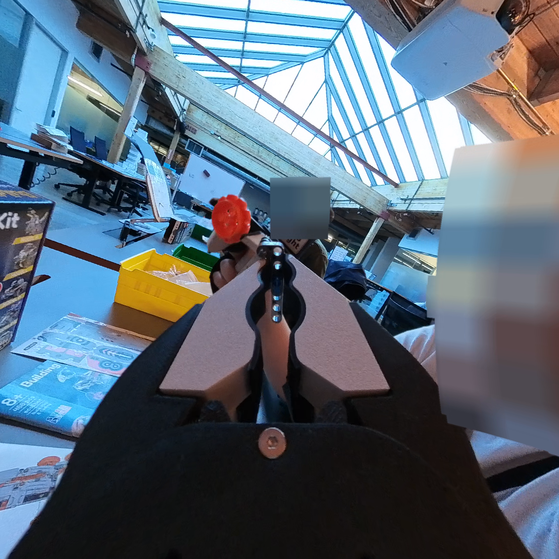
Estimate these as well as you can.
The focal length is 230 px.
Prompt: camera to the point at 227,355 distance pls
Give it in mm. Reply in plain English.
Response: That's 74mm.

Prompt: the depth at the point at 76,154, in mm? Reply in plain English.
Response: The camera is 3467mm from the point at 76,154.

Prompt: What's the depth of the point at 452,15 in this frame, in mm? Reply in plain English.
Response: I'd estimate 1393mm.

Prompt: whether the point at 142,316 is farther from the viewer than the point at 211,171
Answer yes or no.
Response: no

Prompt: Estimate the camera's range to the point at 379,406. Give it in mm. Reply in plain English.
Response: It's roughly 61mm from the lens.

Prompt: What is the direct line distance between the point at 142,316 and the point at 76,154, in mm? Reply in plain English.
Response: roughly 4406mm

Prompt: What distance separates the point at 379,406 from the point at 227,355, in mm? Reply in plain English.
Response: I get 45mm.

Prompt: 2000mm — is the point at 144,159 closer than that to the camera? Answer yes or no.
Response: yes

